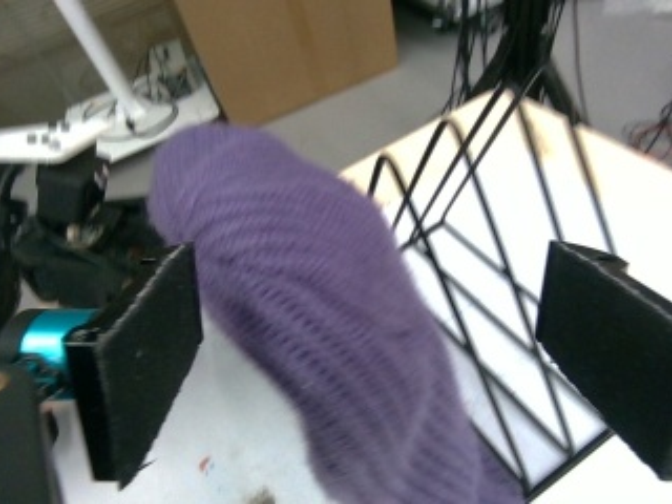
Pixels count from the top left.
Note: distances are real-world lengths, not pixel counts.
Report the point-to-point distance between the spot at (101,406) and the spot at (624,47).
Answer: approx. 203.7cm
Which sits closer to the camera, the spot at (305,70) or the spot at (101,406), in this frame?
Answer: the spot at (101,406)
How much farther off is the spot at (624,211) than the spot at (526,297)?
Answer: approx. 5.0cm
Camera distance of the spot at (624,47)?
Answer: approx. 163.6cm
